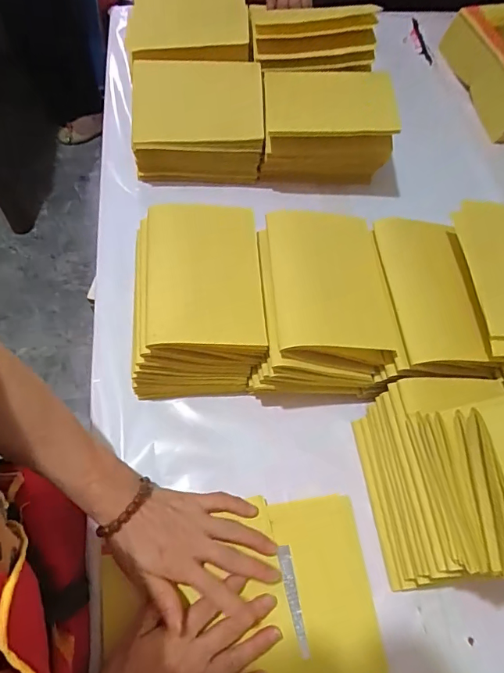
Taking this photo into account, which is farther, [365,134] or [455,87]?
[455,87]

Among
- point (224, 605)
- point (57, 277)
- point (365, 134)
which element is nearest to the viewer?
point (224, 605)

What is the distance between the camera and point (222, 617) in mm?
381

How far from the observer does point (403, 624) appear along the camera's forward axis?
416 mm

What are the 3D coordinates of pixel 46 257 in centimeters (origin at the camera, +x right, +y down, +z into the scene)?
(-77.1, -29.6, 165.7)

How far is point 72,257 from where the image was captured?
1.646 meters

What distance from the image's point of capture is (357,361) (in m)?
0.429

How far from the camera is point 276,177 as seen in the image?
2.045 ft

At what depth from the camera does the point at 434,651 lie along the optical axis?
408 millimetres

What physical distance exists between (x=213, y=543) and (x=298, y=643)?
0.356ft

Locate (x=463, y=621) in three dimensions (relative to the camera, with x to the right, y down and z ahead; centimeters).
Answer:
(19.4, 26.1, 42.2)

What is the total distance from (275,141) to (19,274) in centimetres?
136.0

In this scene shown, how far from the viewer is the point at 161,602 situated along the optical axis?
14.34 inches

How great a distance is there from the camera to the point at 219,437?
0.484 metres

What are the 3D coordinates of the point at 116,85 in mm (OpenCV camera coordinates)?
(-217, -399, 704)

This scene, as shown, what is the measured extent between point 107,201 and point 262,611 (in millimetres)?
501

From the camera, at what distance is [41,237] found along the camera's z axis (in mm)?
1659

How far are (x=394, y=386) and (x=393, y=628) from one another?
0.216 metres

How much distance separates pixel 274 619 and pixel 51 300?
1.423m

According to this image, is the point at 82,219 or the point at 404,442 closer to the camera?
the point at 404,442

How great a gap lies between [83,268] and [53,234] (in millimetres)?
175

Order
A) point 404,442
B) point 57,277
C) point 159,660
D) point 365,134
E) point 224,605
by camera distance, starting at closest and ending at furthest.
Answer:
point 159,660 → point 224,605 → point 404,442 → point 365,134 → point 57,277

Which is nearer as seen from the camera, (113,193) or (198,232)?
(198,232)
